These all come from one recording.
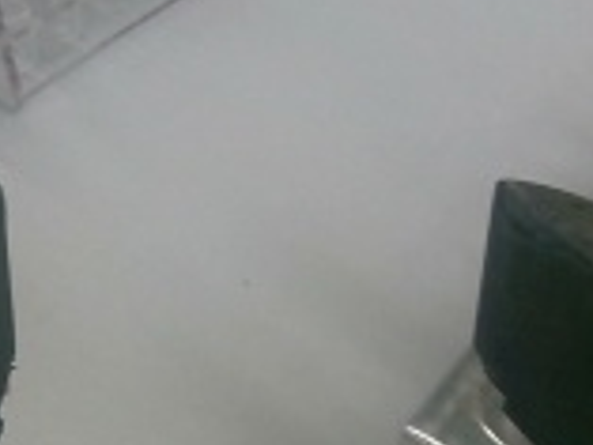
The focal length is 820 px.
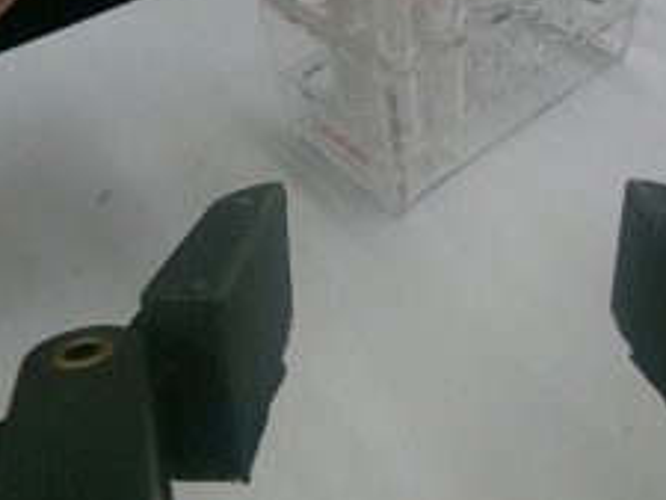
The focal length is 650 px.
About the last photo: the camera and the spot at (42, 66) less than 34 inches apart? Yes
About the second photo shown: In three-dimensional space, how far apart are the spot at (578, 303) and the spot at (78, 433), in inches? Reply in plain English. Somewhere around 7.8 inches.
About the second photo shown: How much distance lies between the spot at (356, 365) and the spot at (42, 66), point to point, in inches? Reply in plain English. 10.4 inches or so.
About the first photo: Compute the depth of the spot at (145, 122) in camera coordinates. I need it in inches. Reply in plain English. Maybe 11.8 inches.
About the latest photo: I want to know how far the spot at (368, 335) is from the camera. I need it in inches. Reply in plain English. Somewhere near 9.1 inches.
